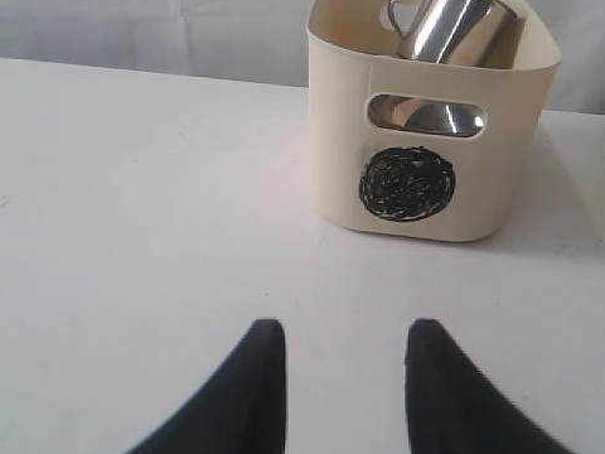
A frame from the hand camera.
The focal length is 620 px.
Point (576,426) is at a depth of 332 millimetres.
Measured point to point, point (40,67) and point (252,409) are 735 millimetres apart.
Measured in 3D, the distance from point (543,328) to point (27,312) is 319 millimetres.
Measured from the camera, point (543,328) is 396 millimetres away.
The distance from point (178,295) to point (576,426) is 245 millimetres.
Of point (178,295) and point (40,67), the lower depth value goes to point (178,295).
